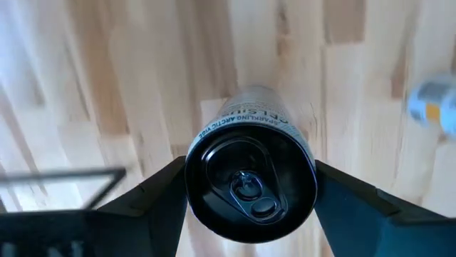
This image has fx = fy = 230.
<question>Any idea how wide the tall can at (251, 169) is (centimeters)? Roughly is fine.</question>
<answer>From the image, the width of the tall can at (251, 169) is estimated at 5cm.</answer>
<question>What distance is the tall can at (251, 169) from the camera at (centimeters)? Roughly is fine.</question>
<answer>Relative to the camera, the tall can at (251, 169) sits at a depth of 9cm.</answer>
